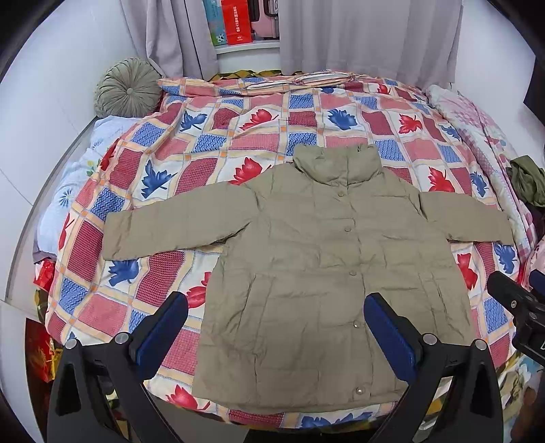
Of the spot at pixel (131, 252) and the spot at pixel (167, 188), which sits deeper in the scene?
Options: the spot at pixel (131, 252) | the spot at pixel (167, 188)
the spot at pixel (167, 188)
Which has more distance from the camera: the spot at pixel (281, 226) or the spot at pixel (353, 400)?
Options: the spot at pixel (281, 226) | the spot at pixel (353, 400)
the spot at pixel (281, 226)
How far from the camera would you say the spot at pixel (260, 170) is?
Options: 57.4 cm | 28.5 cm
57.4 cm
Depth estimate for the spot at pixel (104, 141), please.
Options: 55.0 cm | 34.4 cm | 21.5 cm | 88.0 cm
55.0 cm
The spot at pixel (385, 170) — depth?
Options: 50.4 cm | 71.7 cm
50.4 cm
